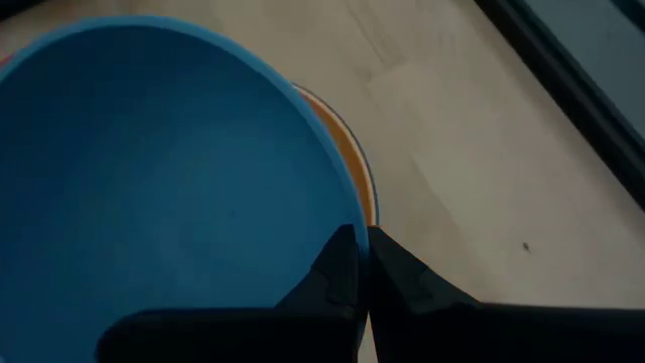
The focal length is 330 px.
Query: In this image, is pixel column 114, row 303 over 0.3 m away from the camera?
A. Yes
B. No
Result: B
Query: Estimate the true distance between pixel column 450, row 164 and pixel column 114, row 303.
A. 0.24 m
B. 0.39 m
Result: A
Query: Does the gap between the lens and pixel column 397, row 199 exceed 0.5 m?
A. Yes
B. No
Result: B
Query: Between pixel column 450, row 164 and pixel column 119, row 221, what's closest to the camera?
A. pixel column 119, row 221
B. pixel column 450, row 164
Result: A
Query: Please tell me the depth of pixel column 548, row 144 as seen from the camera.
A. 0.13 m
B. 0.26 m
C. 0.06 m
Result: B
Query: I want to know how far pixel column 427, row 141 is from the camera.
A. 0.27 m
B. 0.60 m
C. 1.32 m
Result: A
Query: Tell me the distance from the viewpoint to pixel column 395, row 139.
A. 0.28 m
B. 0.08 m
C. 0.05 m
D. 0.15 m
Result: A
